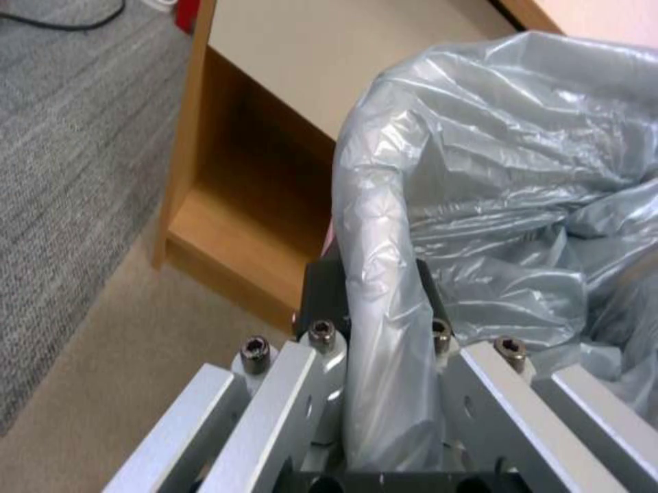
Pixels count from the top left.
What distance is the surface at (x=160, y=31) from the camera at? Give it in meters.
0.739m
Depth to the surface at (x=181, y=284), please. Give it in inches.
18.9in
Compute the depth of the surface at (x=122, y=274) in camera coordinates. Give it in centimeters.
44.5cm
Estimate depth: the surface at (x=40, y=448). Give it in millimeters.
326mm
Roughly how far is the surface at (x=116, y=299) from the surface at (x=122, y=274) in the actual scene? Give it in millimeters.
30mm
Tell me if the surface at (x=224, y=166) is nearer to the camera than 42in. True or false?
true
